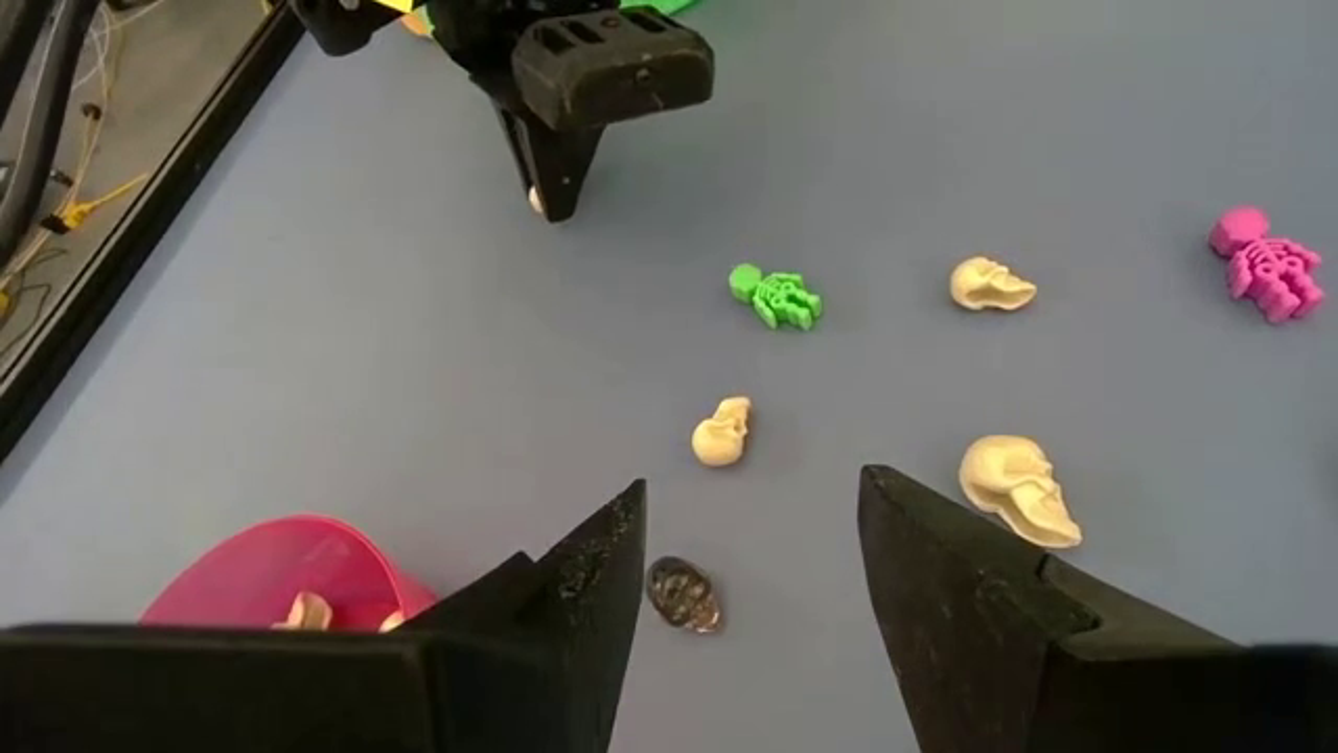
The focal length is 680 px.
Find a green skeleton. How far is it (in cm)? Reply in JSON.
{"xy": [778, 298], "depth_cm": 23.3}
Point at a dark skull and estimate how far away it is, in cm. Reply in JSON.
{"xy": [684, 597], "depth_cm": 19.2}
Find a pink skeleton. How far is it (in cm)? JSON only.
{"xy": [1265, 264], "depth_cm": 18.6}
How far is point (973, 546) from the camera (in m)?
0.076
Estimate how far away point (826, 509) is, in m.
0.204
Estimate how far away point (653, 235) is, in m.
0.280
